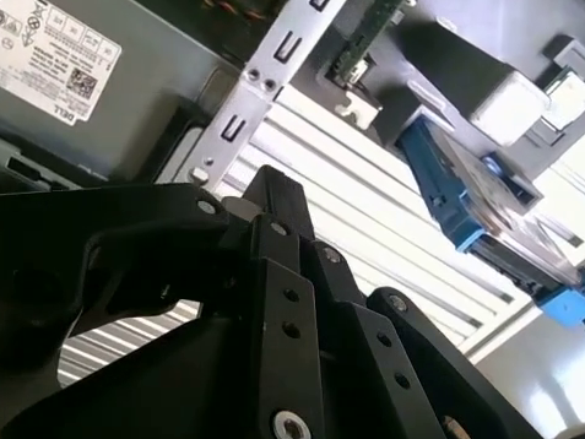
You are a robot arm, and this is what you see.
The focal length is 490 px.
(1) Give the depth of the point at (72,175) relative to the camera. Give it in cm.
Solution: about 20.7 cm
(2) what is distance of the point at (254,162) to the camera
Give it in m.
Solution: about 0.389 m
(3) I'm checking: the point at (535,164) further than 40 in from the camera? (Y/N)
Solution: N
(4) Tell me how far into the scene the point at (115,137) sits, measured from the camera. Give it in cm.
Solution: about 20.6 cm
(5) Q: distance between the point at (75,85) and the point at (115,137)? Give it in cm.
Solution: about 2.7 cm
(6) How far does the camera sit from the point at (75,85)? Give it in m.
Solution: about 0.192 m
